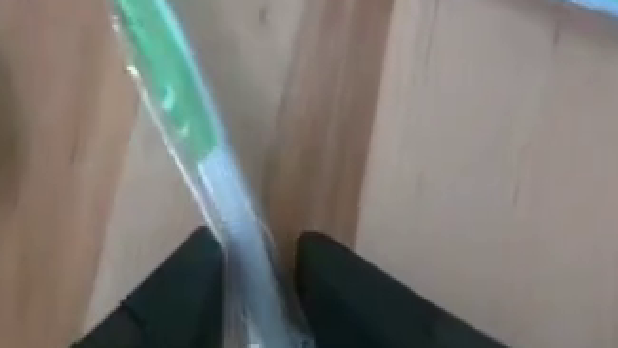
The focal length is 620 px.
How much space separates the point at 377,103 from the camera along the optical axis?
0.381ft

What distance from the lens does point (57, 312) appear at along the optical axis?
99 millimetres

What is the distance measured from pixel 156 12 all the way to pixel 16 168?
3.7 cm

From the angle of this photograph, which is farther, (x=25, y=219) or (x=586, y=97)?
(x=586, y=97)

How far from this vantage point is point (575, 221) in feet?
0.401

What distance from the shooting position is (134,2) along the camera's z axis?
0.104 m

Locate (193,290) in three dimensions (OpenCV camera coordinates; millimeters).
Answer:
(-15, 15, 79)

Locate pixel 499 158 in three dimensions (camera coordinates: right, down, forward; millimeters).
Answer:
(34, -3, 120)

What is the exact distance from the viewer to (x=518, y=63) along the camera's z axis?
0.123 m

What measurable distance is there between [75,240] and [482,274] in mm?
73

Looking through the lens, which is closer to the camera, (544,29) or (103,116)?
(103,116)

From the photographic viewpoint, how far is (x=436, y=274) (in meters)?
0.115

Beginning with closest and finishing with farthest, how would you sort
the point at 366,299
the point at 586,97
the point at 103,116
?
the point at 366,299, the point at 103,116, the point at 586,97

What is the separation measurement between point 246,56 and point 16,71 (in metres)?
0.042

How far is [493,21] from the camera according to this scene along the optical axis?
0.405 ft

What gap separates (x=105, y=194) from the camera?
10.3 centimetres

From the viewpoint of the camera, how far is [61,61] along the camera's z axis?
4.11 inches

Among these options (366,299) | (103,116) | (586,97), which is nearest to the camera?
(366,299)

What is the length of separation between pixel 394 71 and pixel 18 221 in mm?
73

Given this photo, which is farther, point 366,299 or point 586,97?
point 586,97

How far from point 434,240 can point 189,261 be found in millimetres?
47

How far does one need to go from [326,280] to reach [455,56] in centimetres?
5.6

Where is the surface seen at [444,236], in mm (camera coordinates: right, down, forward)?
(23, 11, 115)
